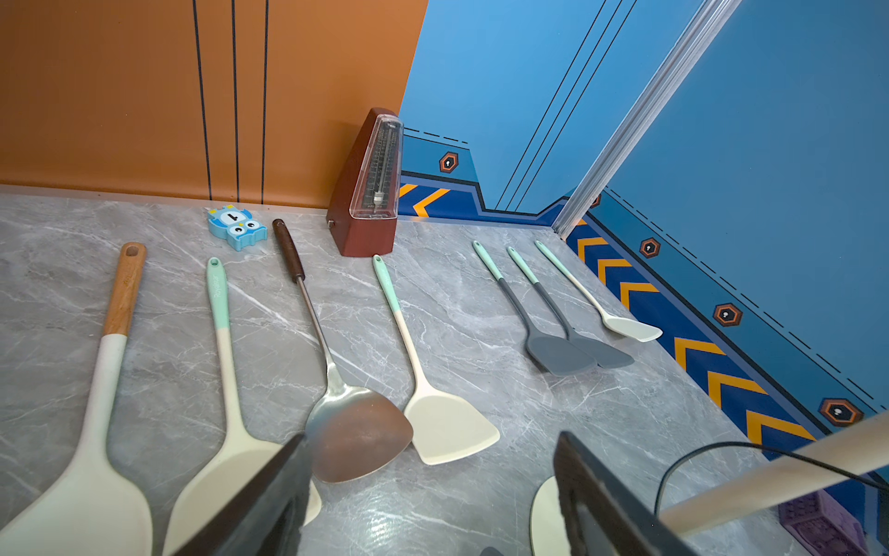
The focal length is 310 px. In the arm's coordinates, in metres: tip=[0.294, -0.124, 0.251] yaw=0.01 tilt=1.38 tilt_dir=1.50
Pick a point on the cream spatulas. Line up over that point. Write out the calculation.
Cream spatulas: pixel (87, 501)
Where the gripper would land: below the image
Offset right in the image ≈ -0.171 m
Offset up in the image ≈ 0.035 m
Image right, in the arm's axes = (cos(yaw), sin(yaw)) = (cos(0.01), sin(0.01)) = (1.000, 0.010)
Image up, in the arm's axes = (-sin(yaw), cos(yaw)) = (-0.010, 1.000)
Move = offset right × image right + offset up × image up = -0.171 × (1.000, 0.010) + 0.035 × (-0.010, 1.000) = (-0.171, 0.033) m
New position = tip + move = (0.294, -0.124) + (-0.171, 0.033) = (0.123, -0.091) m
Length of the move = √((-0.171)² + 0.033²) = 0.174 m
Lined up before moving (within 0.02 m)? 0.174 ≥ 0.02, so no
